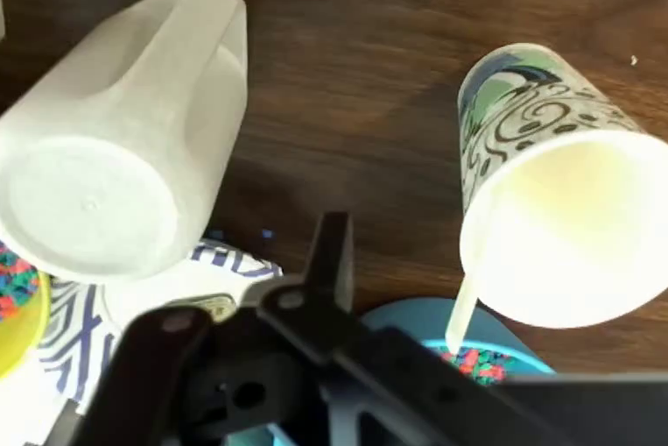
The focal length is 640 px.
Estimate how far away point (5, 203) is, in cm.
22.1
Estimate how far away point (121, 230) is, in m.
0.232
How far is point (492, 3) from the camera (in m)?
0.305
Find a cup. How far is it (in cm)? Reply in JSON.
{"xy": [583, 195], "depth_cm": 24.8}
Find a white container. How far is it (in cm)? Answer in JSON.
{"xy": [105, 153], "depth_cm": 21.3}
